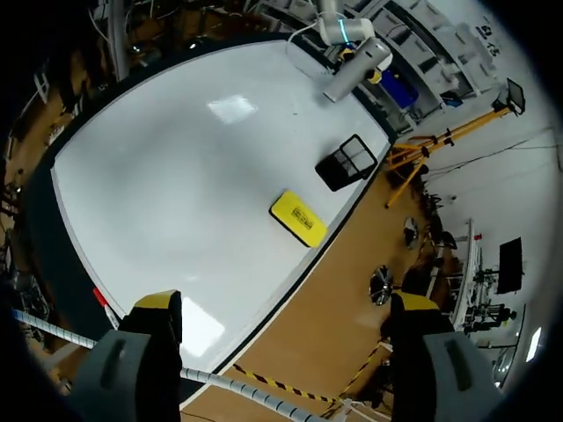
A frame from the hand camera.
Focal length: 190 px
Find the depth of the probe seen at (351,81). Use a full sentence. The camera's distance to the probe seen at (351,81) comes out to 29 cm.
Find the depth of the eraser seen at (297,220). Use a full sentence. The camera is separated from the eraser seen at (297,220) by 33 cm.
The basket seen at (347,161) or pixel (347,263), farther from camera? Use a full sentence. Of the basket seen at (347,161) and pixel (347,263), the one sitting further away is pixel (347,263).
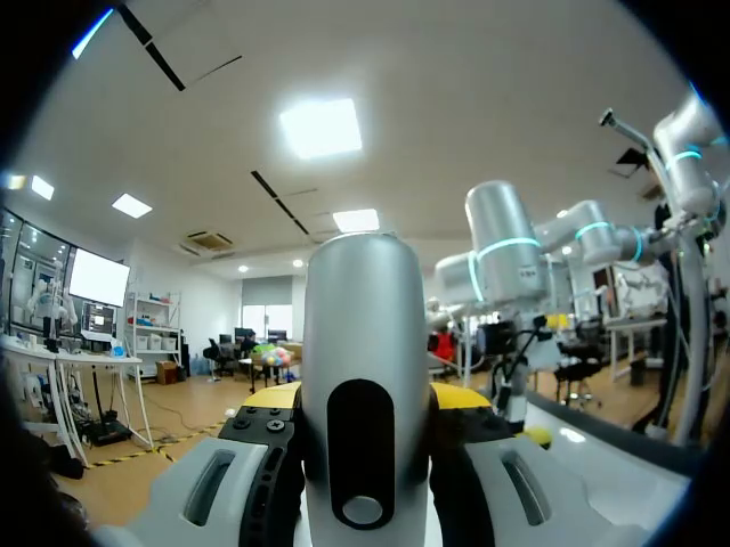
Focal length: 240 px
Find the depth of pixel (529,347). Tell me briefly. The camera's distance to pixel (529,347) comes out to 24 cm.
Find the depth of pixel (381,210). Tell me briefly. The camera is separated from pixel (381,210) by 325 cm.
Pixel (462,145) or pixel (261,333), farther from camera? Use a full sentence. Of pixel (462,145) and pixel (261,333), the one sitting further away is pixel (261,333).
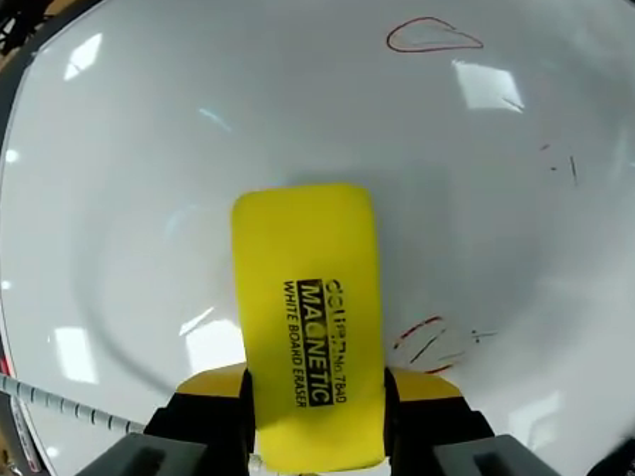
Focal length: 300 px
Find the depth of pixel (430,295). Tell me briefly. The camera's distance to pixel (430,295) comes out to 12 cm.
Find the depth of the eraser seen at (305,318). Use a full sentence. The camera is separated from the eraser seen at (305,318) by 9 cm.
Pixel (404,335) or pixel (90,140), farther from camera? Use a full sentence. Of pixel (404,335) and pixel (90,140), the one sitting further away is pixel (90,140).
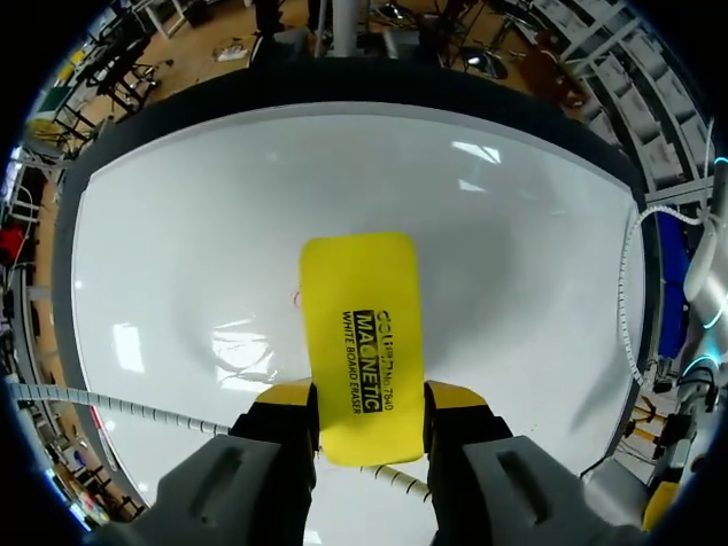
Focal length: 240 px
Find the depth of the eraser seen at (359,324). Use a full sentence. The camera's distance to the eraser seen at (359,324) comes out to 10 cm.
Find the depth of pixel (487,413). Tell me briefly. The camera is separated from pixel (487,413) by 7 cm.
